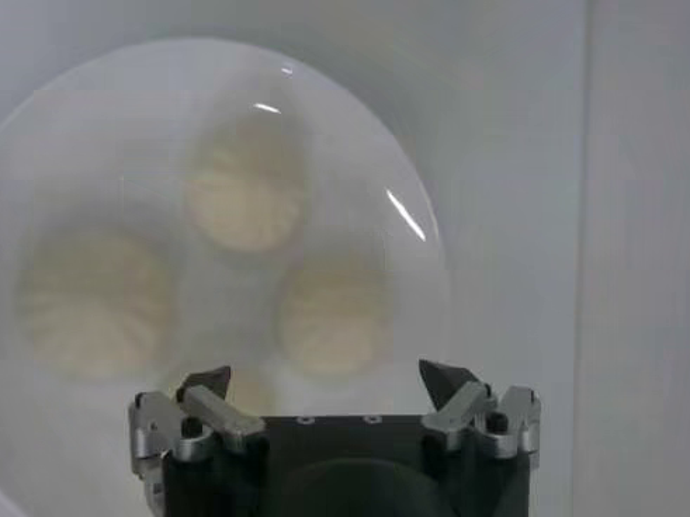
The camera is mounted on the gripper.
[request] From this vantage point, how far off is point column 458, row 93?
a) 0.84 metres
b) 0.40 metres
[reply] b)
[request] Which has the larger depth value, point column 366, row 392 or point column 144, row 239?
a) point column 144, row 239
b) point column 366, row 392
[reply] b)
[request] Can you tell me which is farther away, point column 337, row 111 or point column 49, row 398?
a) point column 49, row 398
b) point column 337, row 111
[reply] b)
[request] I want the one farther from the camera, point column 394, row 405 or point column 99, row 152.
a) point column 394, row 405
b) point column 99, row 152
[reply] a)
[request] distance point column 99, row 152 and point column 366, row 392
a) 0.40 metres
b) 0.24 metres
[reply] b)
